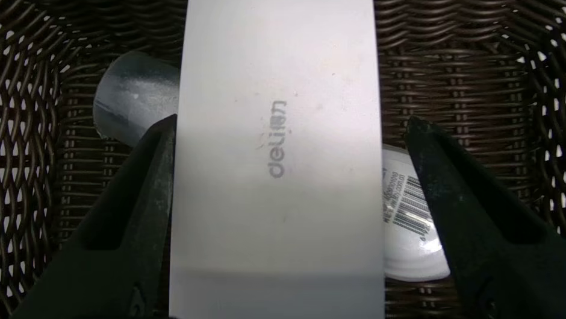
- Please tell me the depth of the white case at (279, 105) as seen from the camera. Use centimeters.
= 11.3
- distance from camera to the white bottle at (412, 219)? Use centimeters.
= 13.9
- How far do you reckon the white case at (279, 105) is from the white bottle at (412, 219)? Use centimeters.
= 6.4
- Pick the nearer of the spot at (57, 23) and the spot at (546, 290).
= spot at (546, 290)
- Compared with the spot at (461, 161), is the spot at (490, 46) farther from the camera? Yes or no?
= yes
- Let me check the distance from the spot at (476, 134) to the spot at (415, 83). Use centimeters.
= 3.7
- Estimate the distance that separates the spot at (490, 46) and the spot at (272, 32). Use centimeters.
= 12.6
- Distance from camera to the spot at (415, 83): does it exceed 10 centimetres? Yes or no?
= yes
